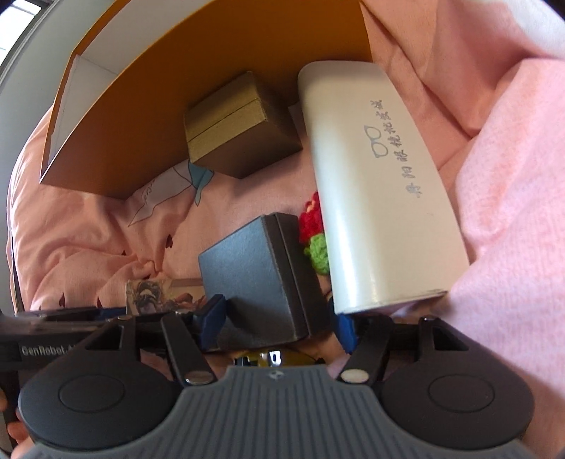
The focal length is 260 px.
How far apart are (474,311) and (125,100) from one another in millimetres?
215

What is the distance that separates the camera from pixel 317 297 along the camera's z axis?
143 mm

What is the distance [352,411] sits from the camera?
44 millimetres

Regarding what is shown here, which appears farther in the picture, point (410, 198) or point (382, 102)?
point (382, 102)

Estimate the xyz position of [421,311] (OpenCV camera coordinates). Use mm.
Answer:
(62, 32, 100)

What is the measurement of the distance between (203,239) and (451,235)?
18.2cm

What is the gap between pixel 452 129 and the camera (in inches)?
5.21

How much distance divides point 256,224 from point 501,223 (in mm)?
123

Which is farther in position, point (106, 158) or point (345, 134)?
point (106, 158)

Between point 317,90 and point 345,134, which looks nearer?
point 345,134

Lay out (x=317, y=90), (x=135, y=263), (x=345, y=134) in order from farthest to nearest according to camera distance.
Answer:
1. (x=135, y=263)
2. (x=317, y=90)
3. (x=345, y=134)

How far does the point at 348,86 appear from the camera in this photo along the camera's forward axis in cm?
13.4

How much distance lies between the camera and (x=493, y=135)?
8.7 cm

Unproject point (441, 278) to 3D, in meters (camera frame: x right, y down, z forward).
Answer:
(0.064, 0.016, 0.089)

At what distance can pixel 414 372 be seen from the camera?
5.3cm

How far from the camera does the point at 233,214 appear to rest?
19.8cm

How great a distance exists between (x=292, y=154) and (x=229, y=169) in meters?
0.047

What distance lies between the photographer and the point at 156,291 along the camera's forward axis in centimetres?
18.4

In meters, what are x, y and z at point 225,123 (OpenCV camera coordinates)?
(-0.031, -0.069, 0.148)

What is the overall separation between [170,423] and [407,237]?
0.323 ft

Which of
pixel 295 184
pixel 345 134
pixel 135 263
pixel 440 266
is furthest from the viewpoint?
pixel 135 263

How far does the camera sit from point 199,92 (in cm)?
15.3

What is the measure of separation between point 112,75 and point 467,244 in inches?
17.63
